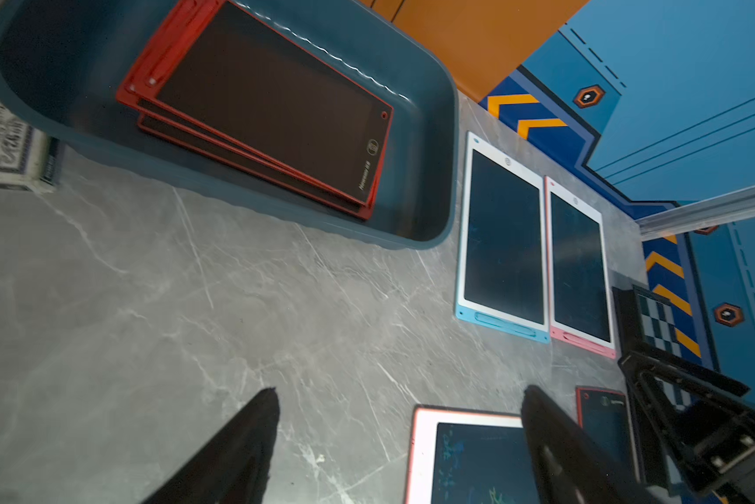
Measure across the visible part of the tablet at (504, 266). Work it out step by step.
Real size ≈ 27.7 cm
Edges: (501, 330), (511, 159)
Apparent size = √((511 − 501)² + (330 − 159)²) = 171 px
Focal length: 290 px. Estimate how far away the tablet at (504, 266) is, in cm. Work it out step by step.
Distance from the camera = focal length × real size / apparent size = 290 × 27.7 / 171 = 47.0 cm
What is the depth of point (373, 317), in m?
0.321
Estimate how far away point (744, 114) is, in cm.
48.5
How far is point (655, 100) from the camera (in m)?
0.491
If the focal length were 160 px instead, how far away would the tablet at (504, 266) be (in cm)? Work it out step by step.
Distance from the camera = focal length × real size / apparent size = 160 × 27.7 / 171 = 25.9 cm
